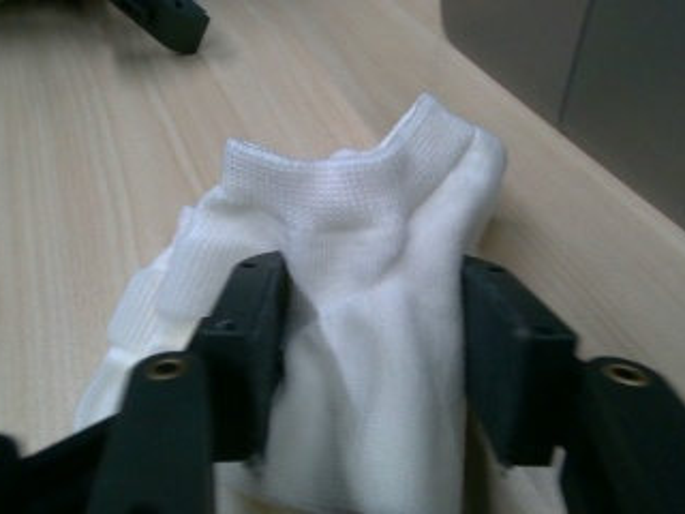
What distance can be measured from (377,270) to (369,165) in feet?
0.069

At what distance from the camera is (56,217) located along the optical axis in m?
0.152

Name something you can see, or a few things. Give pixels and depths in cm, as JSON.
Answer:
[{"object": "sock", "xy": [349, 204], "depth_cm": 9.4}]

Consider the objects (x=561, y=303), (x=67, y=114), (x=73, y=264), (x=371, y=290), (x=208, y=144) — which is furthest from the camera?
(x=67, y=114)

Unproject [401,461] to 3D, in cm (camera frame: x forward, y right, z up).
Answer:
(7.7, 1.0, -3.4)

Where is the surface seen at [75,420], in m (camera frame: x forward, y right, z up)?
(0.095, -0.056, -0.034)

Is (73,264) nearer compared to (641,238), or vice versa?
(641,238)

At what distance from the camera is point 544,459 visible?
0.229 feet

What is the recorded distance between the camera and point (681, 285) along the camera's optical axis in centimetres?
11.2

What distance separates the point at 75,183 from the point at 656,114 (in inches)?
6.86

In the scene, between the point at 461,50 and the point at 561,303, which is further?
the point at 461,50

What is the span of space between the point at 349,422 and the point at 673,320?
79 mm

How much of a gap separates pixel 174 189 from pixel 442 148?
0.093 metres

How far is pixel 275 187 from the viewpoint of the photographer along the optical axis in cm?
9.8

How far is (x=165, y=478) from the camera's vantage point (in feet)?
0.154

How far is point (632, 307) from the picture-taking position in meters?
0.111

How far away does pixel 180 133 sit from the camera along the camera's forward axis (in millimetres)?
168

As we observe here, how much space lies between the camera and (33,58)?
0.213 m
